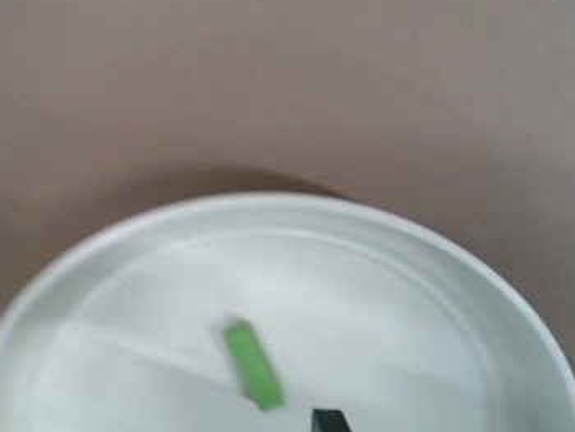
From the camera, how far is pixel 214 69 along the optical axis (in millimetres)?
190

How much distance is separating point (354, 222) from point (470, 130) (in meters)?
0.047

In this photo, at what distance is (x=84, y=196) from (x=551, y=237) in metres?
0.149

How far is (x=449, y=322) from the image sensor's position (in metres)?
0.209

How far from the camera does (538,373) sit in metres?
0.205

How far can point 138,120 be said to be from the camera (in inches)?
7.59

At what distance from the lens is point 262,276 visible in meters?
0.205

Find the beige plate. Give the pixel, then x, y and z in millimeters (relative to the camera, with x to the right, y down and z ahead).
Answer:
(418,355), at (42, 46, 216)

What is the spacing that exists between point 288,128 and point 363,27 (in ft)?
0.121

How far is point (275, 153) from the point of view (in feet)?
0.652

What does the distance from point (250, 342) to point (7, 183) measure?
0.095 metres

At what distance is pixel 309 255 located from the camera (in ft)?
0.660

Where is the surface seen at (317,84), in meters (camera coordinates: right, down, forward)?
(0.009, -0.040, 0.193)

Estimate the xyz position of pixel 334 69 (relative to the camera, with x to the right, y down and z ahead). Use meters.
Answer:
(0.013, -0.044, 0.192)

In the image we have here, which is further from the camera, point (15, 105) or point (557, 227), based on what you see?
point (557, 227)

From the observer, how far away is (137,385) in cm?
21.7

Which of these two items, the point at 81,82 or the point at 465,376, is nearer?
the point at 81,82
